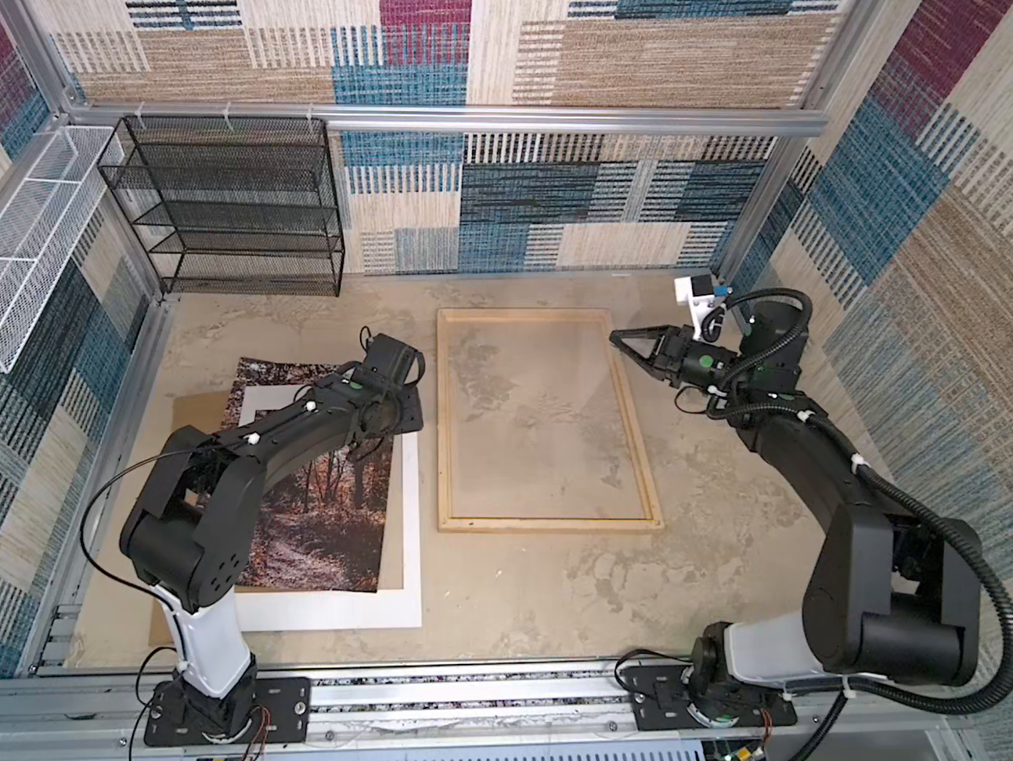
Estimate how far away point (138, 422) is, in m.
1.036
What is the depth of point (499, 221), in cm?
118.0
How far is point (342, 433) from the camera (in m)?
0.656
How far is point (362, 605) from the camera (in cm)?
82.5
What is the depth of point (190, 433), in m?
0.523
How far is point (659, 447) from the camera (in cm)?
98.4
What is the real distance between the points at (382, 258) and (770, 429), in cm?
80.3
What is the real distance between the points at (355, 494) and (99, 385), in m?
0.515
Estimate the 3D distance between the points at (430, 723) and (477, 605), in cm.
15.3
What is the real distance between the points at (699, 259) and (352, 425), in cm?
93.1
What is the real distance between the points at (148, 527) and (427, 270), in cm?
85.6
